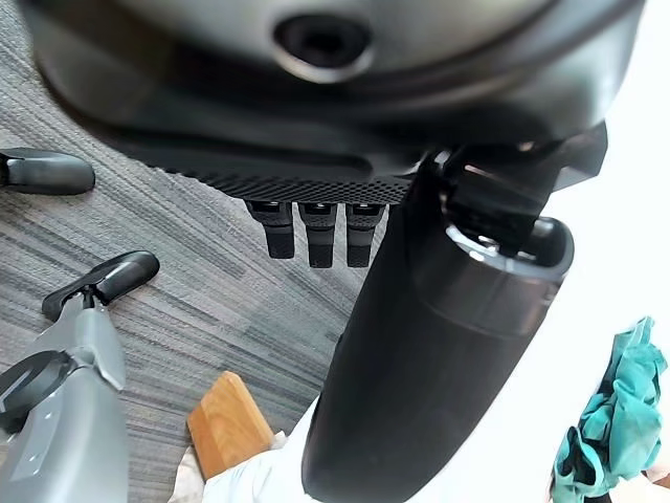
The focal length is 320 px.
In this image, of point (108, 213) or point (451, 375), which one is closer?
point (451, 375)

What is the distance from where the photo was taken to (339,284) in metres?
0.956

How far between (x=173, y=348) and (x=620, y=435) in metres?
0.836

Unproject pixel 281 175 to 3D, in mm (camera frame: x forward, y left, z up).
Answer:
(68, 15, 19)

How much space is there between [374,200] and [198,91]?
62 mm

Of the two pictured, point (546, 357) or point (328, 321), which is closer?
point (546, 357)

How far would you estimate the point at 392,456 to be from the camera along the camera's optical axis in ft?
0.264

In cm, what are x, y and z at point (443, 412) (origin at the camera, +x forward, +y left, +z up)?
(7.1, -2.1, -3.3)

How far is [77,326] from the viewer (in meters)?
0.421

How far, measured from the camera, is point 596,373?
0.437 metres

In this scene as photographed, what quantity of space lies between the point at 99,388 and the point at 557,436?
21.89 inches

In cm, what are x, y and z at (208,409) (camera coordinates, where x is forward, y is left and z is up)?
(77.1, 34.2, -35.2)

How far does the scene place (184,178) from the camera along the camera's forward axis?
0.634 meters

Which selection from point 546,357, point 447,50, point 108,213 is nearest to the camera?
point 447,50

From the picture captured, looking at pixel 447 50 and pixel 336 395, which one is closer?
pixel 447 50

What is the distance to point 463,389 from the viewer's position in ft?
0.224

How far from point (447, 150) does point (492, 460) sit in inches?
18.77

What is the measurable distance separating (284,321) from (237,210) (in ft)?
1.112

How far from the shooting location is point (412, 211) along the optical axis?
0.064 meters

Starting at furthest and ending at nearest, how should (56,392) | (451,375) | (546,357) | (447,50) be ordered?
(546,357) > (56,392) > (451,375) > (447,50)

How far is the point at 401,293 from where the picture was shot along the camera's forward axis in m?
0.066

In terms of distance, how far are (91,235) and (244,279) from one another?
304mm

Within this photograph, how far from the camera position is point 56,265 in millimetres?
571
